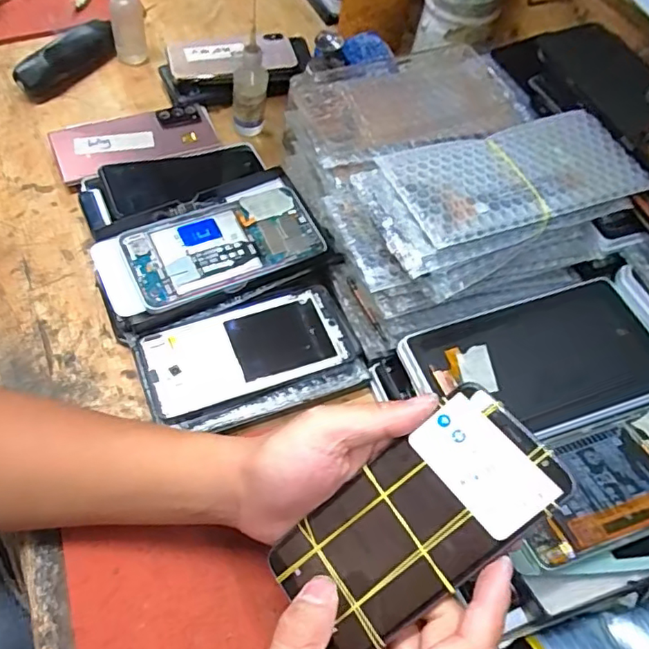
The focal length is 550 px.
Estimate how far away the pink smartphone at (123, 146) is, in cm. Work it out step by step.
Opposite edges: (55, 162), (211, 120)
Real size across the line of sight: about 16.6 cm
Apparent size = sqrt((211 - 55)^2 + (162 - 120)^2) = 162 px
Depth = focal length * real size / apparent size = 550 * 16.6 / 162 = 56.4 cm
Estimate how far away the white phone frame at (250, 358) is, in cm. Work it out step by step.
Opposite edges: (145, 395), (348, 330)
Real size across the line of sight: about 16.8 cm
Apparent size = sqrt((348 - 145)^2 + (395 - 330)^2) = 213 px
Depth = focal length * real size / apparent size = 550 * 16.8 / 213 = 43.4 cm
